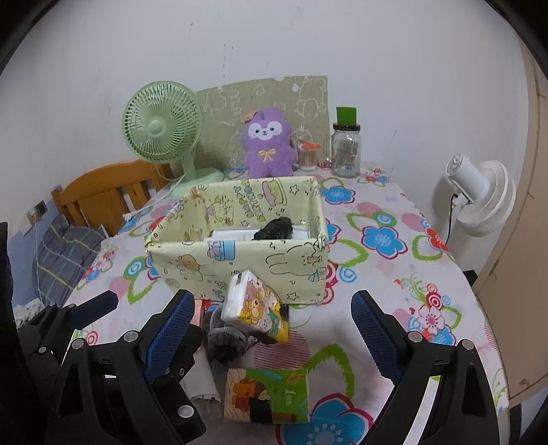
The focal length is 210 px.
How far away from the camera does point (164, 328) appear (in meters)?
0.075

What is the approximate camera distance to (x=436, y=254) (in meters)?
0.268

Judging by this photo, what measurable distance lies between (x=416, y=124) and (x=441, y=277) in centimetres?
56.1

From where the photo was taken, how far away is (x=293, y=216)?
33.0cm

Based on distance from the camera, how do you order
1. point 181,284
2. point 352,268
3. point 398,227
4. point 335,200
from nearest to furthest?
1. point 181,284
2. point 352,268
3. point 398,227
4. point 335,200

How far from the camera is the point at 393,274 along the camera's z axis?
0.836 feet

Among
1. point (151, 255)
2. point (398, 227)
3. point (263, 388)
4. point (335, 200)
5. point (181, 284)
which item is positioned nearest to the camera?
point (263, 388)

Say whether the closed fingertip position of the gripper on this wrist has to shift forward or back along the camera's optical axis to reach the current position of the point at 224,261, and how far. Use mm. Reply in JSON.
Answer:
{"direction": "forward", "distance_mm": 69}

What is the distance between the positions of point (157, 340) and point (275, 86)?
0.654 m

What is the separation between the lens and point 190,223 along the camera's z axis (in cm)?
29.8

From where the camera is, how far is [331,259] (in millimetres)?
295

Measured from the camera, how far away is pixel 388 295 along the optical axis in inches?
9.07

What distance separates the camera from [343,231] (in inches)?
13.53

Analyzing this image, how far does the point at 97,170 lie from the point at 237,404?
994 millimetres

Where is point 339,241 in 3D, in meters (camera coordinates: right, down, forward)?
(0.107, 0.011, 0.326)

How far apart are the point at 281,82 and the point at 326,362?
0.658m

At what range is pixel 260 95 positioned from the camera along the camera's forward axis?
0.532 metres

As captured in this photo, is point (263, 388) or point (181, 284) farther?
point (181, 284)

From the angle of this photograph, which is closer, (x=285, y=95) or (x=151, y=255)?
(x=151, y=255)

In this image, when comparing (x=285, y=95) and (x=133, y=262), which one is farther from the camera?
(x=285, y=95)

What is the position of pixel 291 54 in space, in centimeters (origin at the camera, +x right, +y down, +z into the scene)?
(5.6, -51.7, 44.3)

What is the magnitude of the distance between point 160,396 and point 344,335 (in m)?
0.191

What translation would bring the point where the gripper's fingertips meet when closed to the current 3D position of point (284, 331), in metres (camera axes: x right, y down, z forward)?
(0.011, 0.060, 0.065)

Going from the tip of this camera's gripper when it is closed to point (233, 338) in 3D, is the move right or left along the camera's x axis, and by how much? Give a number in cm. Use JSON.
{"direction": "left", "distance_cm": 3.8}

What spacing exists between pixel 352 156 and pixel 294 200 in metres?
0.280

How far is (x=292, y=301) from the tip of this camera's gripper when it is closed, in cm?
11.1

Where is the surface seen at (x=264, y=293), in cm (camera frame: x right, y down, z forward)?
(-0.8, 5.7, 19.8)
